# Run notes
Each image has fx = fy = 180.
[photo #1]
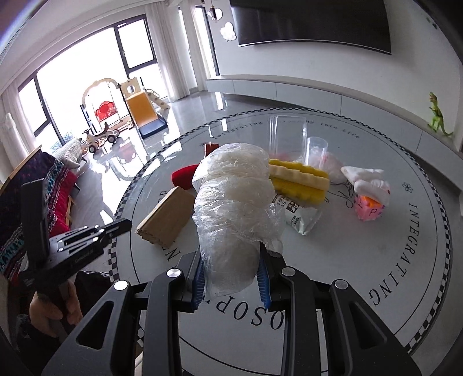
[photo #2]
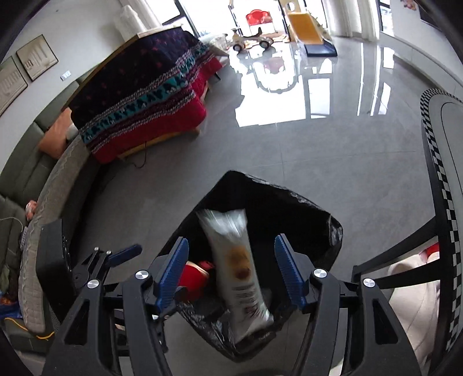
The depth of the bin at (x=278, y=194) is 0.36 m.
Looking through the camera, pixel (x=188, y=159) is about 0.85 m away.
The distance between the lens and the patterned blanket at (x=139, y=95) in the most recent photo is 0.66 m.
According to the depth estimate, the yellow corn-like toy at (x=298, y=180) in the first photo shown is 0.23 m from the camera.
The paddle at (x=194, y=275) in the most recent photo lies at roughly 0.21 m from the camera.
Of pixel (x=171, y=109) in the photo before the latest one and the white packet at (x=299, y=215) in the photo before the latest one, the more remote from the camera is pixel (x=171, y=109) in the photo before the latest one.
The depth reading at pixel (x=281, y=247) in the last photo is 0.10 m.
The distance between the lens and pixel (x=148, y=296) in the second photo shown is 0.06 m.
